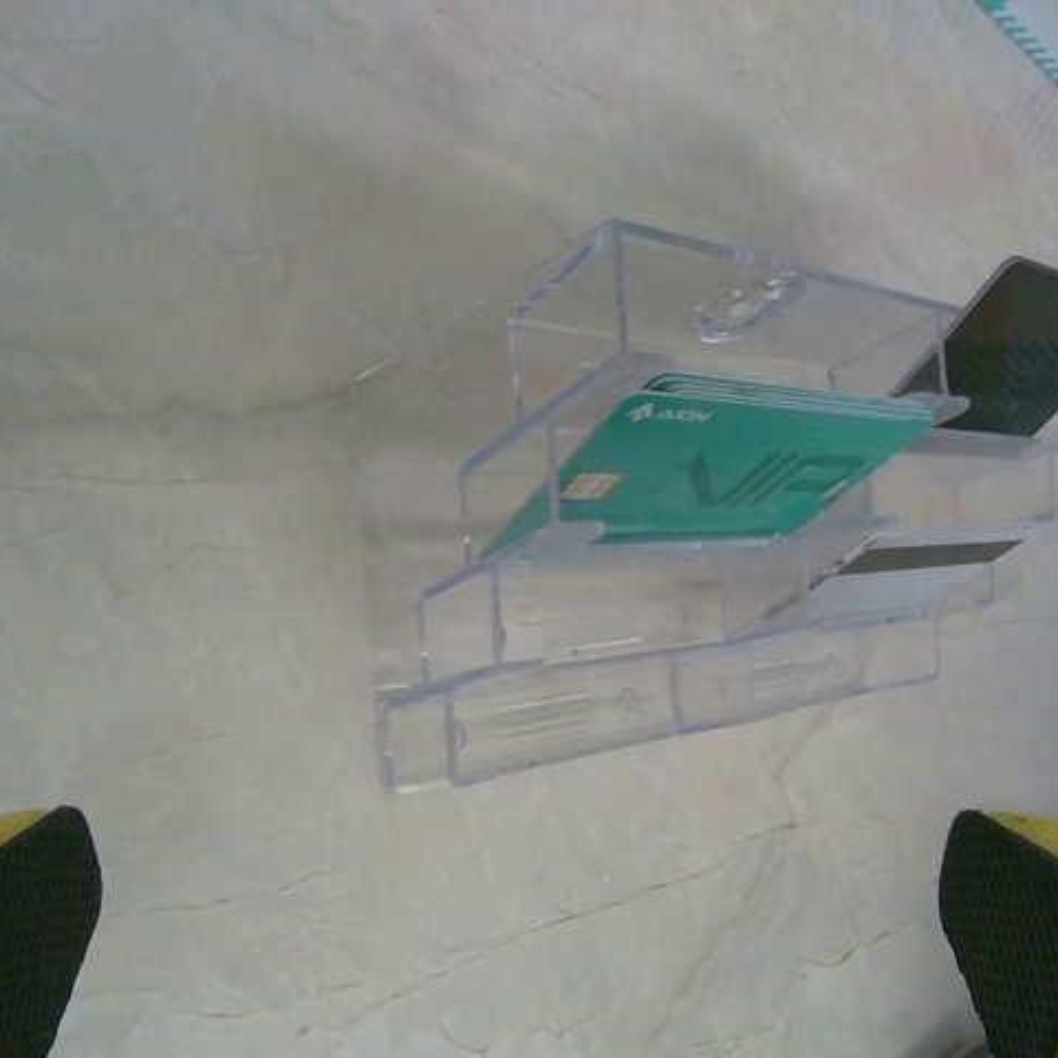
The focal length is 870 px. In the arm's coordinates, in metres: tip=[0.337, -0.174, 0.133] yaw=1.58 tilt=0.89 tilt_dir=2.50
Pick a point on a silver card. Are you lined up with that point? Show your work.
Silver card: at (922, 558)
Going straight down, the gripper lands at: (191, 788)
Gap right in the image ≈ 0.178 m
Gap up in the image ≈ 0.057 m
Image right, in the arm's axes = (cos(yaw), sin(yaw)) = (cos(1.58), sin(1.58)) = (-0.009, 1.000)
Image up, in the arm's axes = (-sin(yaw), cos(yaw)) = (-1.000, -0.009)
Move = gap right · image right + gap up · image up = 0.178 · (-0.009, 1.000) + 0.057 · (-1.000, -0.009) = (-0.059, 0.177) m
Goal = tip + move = (0.337, -0.174) + (-0.059, 0.177) = (0.278, 0.003) m
Length of the move = √((-0.059)² + 0.177²) = 0.187 m
Lined up (within 0.02 m)? 0.187 ≥ 0.02, so no
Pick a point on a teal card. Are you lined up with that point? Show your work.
Teal card: at (724, 474)
Going straight down, the gripper lands at: (191, 788)
Gap right in the image ≈ 0.079 m
Gap up in the image ≈ 0.063 m
Image right, in the arm's axes = (cos(yaw), sin(yaw)) = (cos(1.58), sin(1.58)) = (-0.009, 1.000)
Image up, in the arm's axes = (-sin(yaw), cos(yaw)) = (-1.000, -0.009)
Move = gap right · image right + gap up · image up = 0.079 · (-0.009, 1.000) + 0.063 · (-1.000, -0.009) = (-0.064, 0.078) m
Goal = tip + move = (0.337, -0.174) + (-0.064, 0.078) = (0.273, -0.096) m
Length of the move = √((-0.064)² + 0.078²) = 0.101 m
Lined up (within 0.02 m)? 0.101 ≥ 0.02, so no
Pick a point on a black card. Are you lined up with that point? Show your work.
Black card: at (1043, 342)
Going straight down, the gripper lands at: (191, 788)
Gap right in the image ≈ 0.174 m
Gap up in the image ≈ 0.107 m
Image right, in the arm's axes = (cos(yaw), sin(yaw)) = (cos(1.58), sin(1.58)) = (-0.009, 1.000)
Image up, in the arm's axes = (-sin(yaw), cos(yaw)) = (-1.000, -0.009)
Move = gap right · image right + gap up · image up = 0.174 · (-0.009, 1.000) + 0.107 · (-1.000, -0.009) = (-0.109, 0.173) m
Goal = tip + move = (0.337, -0.174) + (-0.109, 0.173) = (0.228, -0.001) m
Length of the move = √((-0.109)² + 0.173²) = 0.204 m
Lined up (within 0.02 m)? 0.204 ≥ 0.02, so no
